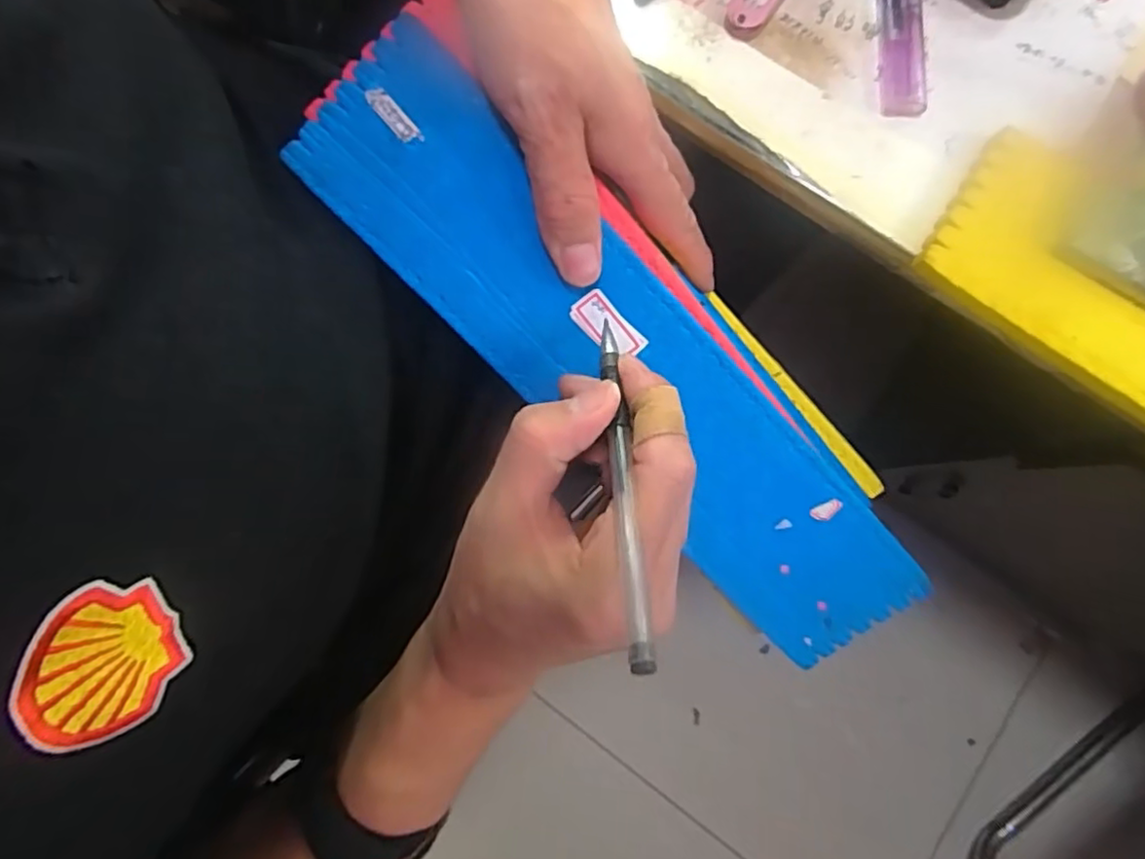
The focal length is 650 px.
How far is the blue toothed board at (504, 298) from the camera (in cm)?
28.9
